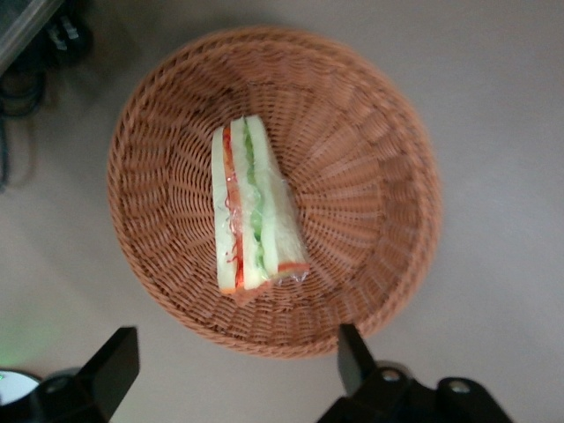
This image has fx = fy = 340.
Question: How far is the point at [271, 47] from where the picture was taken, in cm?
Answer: 26.6

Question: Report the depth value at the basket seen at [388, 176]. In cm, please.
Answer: 30.2

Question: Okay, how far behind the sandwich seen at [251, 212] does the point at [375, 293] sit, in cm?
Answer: 4.3

